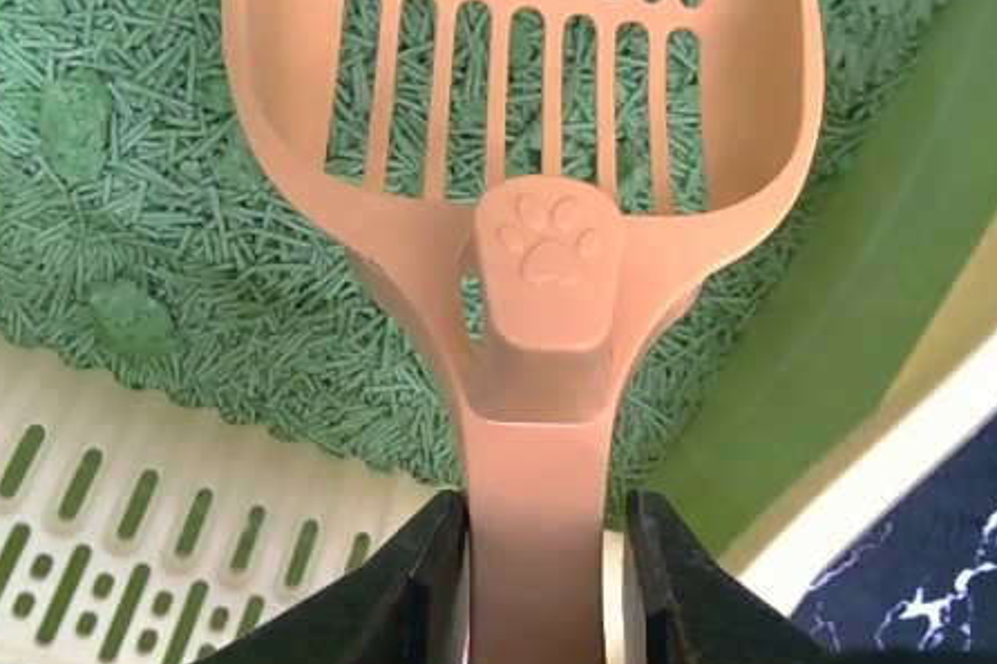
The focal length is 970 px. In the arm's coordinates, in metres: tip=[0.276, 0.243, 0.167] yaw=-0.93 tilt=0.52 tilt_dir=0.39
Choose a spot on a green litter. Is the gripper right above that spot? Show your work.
Green litter: pixel (70, 209)
Going straight down, the gripper lands at: (545, 513)
Error right in the image ≈ -0.107 m
Error up in the image ≈ 0.027 m
Image right, in the arm's axes = (cos(yaw), sin(yaw)) = (cos(-0.93), sin(-0.93)) = (0.598, -0.802)
Image up, in the arm's axes = (-sin(yaw), cos(yaw)) = (0.802, 0.598)
Move = error right * image right + error up * image up = -0.107 * (0.598, -0.802) + 0.027 * (0.802, 0.598) = (-0.042, 0.102) m
Target = tip + move = (0.276, 0.243) + (-0.042, 0.102) = (0.234, 0.345) m
Distance to move = sqrt((-0.042)^2 + 0.102^2) = 0.110 m
Lined up (within 0.02 m)? 0.110 >= 0.02, so no
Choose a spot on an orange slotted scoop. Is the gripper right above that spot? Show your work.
Orange slotted scoop: pixel (591, 271)
Going straight down, the gripper lands at: (545, 513)
Error right in the image ≈ 0.005 m
Error up in the image ≈ 0.041 m
Image right, in the arm's axes = (cos(yaw), sin(yaw)) = (cos(-0.93), sin(-0.93)) = (0.598, -0.802)
Image up, in the arm's axes = (-sin(yaw), cos(yaw)) = (0.802, 0.598)
Move = error right * image right + error up * image up = 0.005 * (0.598, -0.802) + 0.041 * (0.802, 0.598) = (0.036, 0.021) m
Target = tip + move = (0.276, 0.243) + (0.036, 0.021) = (0.312, 0.264) m
Distance to move = sqrt(0.036^2 + 0.021^2) = 0.042 m
Lined up (within 0.02 m)? 0.042 >= 0.02, so no
